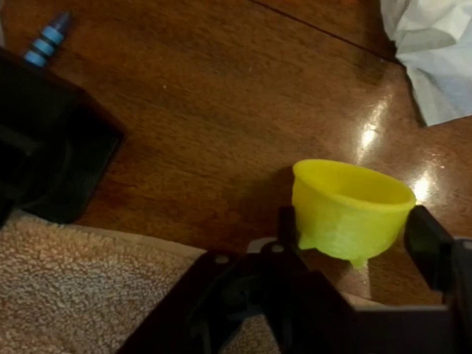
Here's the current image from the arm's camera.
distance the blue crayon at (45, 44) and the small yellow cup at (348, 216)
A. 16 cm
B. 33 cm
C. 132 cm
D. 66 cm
A.
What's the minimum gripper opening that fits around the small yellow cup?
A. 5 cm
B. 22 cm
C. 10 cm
A.
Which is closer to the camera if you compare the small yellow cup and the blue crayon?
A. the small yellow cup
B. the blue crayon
A.
